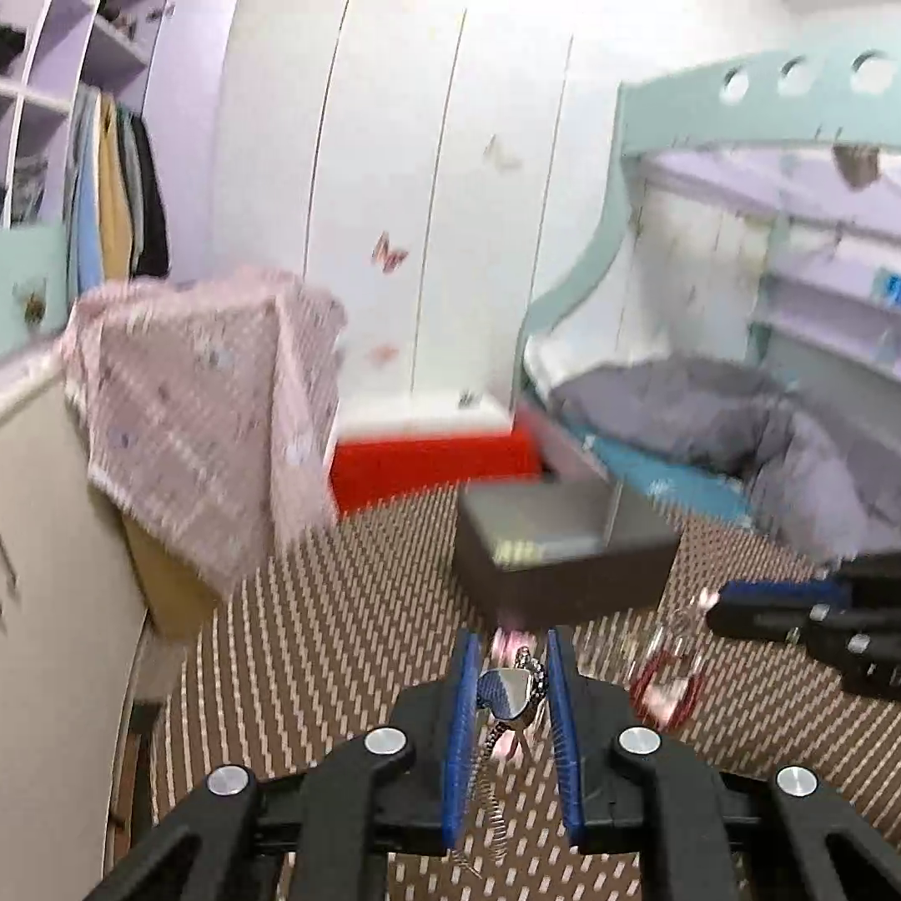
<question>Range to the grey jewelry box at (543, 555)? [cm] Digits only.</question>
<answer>31.5</answer>
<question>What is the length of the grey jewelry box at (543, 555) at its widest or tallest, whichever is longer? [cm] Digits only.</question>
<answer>16.1</answer>
